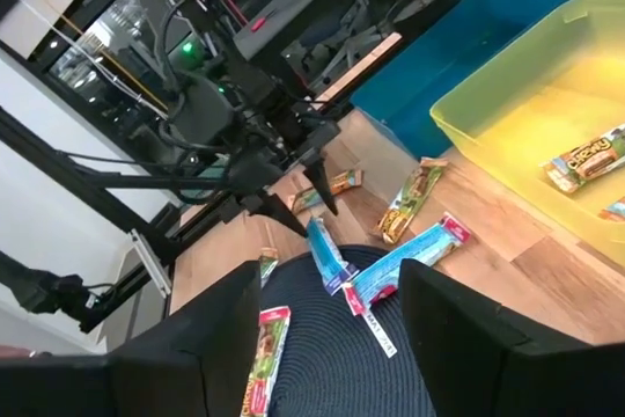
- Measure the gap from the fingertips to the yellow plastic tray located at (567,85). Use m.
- 0.441 m
